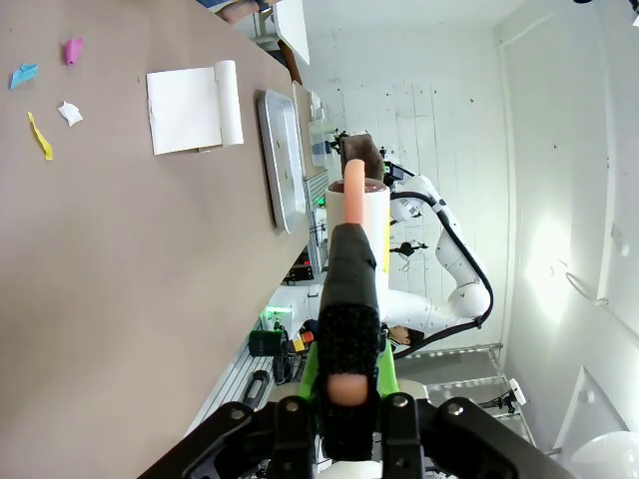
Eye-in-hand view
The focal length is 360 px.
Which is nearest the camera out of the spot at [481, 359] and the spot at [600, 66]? The spot at [600, 66]
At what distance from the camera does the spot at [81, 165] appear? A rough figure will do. 27 cm
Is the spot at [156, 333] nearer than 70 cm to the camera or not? Yes
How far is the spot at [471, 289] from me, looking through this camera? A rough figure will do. 110 cm
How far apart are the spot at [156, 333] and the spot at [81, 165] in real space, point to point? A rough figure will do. 20 cm
